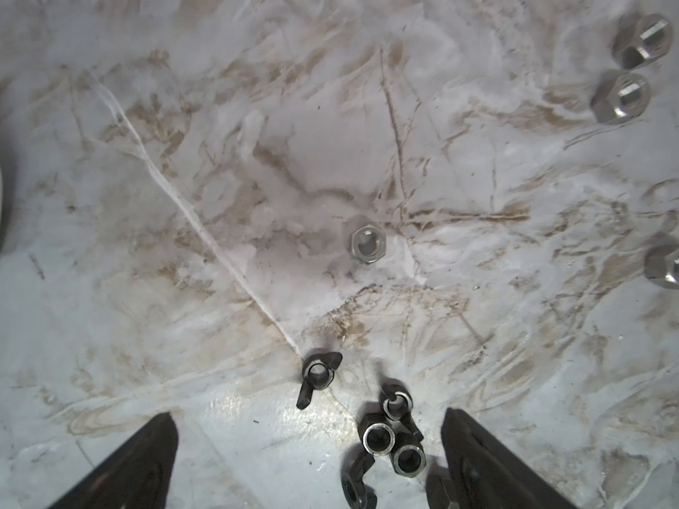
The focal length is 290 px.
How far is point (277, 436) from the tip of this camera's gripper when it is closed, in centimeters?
11.4

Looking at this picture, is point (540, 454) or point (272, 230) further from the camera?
point (540, 454)

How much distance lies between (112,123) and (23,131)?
5.6cm

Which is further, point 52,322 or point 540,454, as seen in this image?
point 540,454

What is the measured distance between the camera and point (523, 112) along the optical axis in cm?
20.1

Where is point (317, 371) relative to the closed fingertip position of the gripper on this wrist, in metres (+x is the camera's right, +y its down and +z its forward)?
(-0.005, 0.018, 0.095)

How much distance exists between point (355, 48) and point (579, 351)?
0.24 metres

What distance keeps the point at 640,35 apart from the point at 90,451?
42.4 cm

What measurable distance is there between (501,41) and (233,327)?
24.3 cm

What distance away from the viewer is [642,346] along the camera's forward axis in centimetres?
21.1

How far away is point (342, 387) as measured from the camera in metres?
0.19

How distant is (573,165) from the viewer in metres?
0.20

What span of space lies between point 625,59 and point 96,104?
0.33 meters

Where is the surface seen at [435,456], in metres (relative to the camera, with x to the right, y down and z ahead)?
(0.064, 0.128, 0.195)

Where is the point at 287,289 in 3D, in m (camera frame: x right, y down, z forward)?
(-0.035, 0.022, 0.184)

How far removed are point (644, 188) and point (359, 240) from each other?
0.19m

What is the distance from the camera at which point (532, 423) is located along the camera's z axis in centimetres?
20.3

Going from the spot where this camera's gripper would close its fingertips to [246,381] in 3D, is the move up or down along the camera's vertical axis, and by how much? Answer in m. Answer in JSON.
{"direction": "down", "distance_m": 0.024}

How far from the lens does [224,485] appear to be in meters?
0.18

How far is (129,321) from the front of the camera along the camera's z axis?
173mm

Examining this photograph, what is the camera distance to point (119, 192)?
6.77 inches

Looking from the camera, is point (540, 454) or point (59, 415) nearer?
point (59, 415)

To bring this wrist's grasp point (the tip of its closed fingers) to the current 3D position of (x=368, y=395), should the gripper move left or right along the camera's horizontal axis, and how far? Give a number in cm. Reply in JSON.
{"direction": "right", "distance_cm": 2.8}

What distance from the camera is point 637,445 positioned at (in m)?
0.21

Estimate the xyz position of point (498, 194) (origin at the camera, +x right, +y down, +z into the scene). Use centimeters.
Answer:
(10.2, -3.6, 20.0)
